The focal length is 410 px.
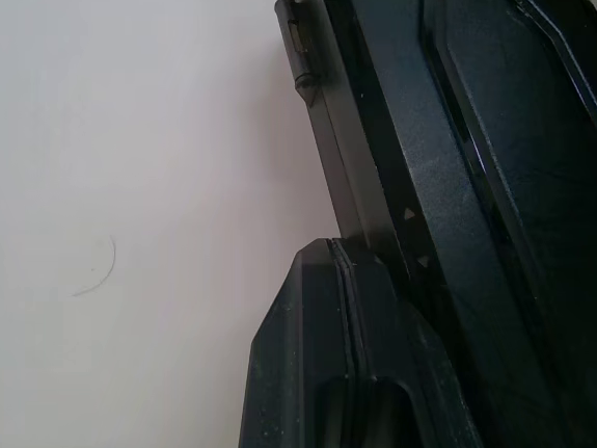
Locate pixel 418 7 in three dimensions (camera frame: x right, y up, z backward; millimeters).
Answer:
(27, 49, -92)

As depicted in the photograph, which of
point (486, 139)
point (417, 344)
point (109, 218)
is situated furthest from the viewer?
point (109, 218)

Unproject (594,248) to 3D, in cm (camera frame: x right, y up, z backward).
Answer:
(5.7, -0.5, -8.0)

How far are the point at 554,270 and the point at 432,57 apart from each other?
50 millimetres

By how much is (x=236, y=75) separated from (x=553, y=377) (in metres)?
0.106

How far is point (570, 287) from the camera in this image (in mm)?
76

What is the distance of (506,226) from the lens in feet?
0.256

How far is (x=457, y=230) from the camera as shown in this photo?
7.6cm

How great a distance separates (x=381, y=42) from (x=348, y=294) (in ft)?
0.182

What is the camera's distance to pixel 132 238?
108 millimetres

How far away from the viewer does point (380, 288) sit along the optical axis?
70mm

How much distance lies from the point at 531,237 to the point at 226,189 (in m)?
0.073

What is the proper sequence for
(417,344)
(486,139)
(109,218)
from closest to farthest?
(417,344) < (486,139) < (109,218)

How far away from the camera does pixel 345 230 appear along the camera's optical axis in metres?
0.101

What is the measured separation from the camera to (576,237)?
8.0cm

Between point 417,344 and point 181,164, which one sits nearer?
point 417,344

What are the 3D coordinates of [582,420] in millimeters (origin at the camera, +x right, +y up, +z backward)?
(47, -33, -68)

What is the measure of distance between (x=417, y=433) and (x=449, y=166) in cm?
4.9

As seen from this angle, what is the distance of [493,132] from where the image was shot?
0.278 ft

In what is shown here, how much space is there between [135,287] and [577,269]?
0.323 feet

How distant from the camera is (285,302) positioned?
6.9 centimetres

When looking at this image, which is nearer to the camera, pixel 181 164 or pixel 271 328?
pixel 271 328
